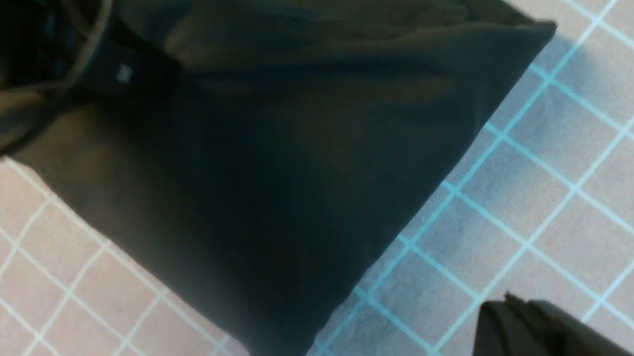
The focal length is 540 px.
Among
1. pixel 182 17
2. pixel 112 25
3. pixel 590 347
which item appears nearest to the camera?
pixel 590 347

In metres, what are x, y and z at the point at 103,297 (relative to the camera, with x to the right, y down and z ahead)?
(-0.135, 0.076, 0.339)

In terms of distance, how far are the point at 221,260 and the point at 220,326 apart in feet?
0.145

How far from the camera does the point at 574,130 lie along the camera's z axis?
295 millimetres

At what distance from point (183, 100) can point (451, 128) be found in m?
0.149

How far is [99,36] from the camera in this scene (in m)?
0.242

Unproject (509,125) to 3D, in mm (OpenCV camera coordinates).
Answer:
(107, -29, 301)

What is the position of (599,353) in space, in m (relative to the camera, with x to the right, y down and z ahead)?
(0.045, 0.028, 0.085)

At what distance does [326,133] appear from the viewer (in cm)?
29.7

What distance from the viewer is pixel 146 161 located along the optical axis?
0.306 meters

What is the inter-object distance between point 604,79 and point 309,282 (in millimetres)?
193

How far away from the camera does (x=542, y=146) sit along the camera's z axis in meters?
0.297

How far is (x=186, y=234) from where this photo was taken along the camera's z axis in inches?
11.83

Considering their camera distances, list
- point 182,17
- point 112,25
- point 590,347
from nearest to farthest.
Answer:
1. point 590,347
2. point 112,25
3. point 182,17

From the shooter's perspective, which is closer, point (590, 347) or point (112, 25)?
point (590, 347)

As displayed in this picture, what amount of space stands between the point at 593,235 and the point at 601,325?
1.89 inches

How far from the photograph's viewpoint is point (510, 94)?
30.3 cm

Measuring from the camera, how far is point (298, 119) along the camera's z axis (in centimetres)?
30.1

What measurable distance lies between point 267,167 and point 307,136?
0.028 meters

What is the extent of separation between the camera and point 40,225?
0.351 meters

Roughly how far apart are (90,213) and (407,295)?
19.4 centimetres

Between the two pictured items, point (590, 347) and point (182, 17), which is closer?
point (590, 347)
